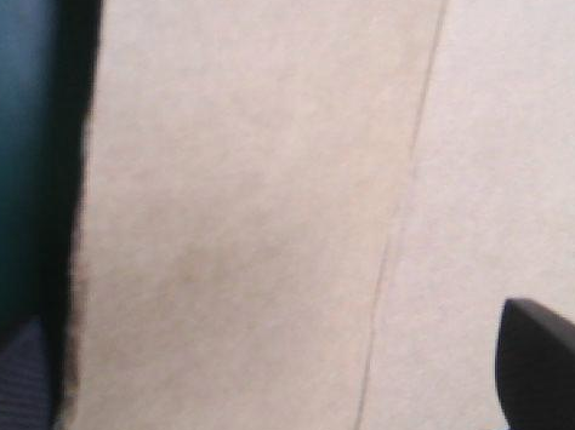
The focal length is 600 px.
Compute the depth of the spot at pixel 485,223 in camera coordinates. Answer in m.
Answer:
roughly 0.204 metres
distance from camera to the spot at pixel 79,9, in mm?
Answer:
roughly 115 millimetres
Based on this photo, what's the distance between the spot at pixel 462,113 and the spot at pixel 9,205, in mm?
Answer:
roughly 130 millimetres
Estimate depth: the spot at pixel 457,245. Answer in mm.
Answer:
roughly 201 millimetres
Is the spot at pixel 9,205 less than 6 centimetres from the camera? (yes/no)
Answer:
no
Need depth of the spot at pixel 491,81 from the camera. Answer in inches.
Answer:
roughly 7.3 inches
